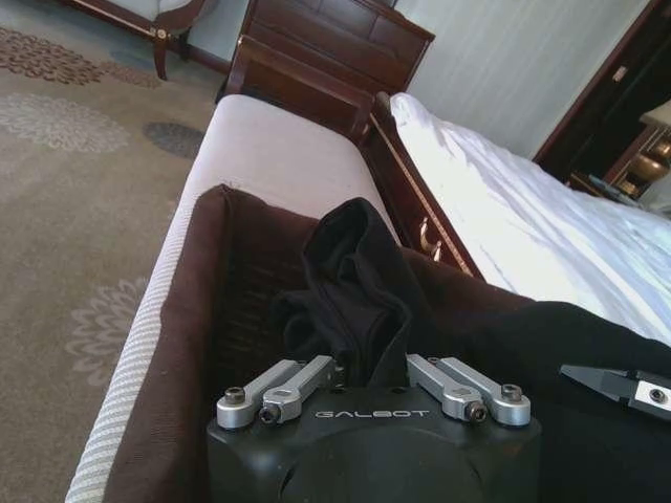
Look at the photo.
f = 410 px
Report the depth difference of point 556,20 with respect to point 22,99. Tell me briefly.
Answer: Just about 5.2 feet.
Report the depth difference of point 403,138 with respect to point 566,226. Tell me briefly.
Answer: Just about 0.9 feet.
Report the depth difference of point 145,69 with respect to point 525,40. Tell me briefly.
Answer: Just about -2.8 feet.
